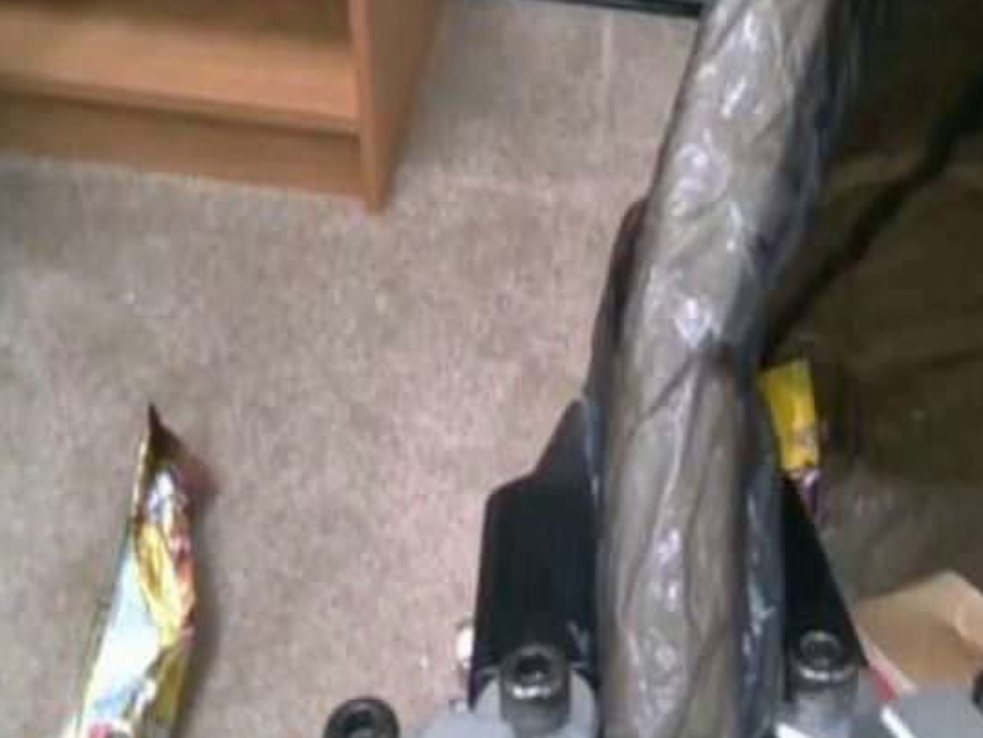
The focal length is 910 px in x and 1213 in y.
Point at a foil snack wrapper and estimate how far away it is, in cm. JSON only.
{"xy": [127, 621], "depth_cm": 54.1}
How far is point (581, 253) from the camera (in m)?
0.773
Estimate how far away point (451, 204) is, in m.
0.803
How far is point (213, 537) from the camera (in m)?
0.597
